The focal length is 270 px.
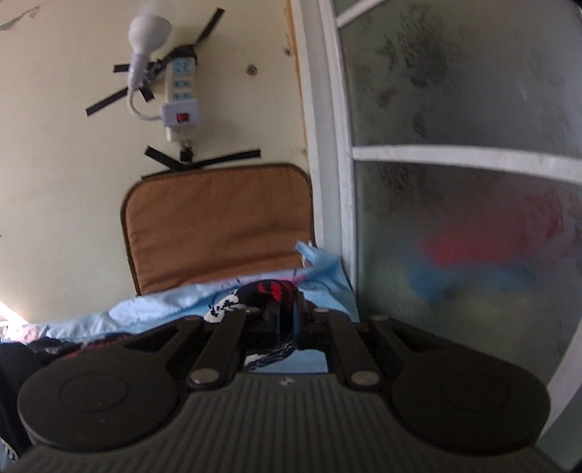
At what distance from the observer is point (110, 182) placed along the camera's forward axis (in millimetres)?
400

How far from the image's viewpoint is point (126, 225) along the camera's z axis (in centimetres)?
41.9

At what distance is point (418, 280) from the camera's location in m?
0.414

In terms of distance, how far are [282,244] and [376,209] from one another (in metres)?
0.195

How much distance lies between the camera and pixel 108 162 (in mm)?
392

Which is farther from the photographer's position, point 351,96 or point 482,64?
point 351,96

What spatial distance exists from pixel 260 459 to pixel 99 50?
625mm

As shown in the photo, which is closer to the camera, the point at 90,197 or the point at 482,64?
the point at 482,64

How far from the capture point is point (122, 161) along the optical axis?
1.321 ft

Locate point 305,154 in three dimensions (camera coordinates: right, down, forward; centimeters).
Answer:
(4.1, -17.8, 53.5)

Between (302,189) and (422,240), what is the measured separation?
10.07 inches

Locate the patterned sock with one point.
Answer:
[267, 291]

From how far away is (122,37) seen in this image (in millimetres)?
342

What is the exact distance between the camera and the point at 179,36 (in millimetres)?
385

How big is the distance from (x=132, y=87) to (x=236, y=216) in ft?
1.021

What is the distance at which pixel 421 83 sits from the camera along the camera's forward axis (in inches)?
12.55

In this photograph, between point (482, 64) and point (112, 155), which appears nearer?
point (482, 64)

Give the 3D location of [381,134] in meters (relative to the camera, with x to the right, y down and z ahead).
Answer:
(0.167, -0.185, 0.422)
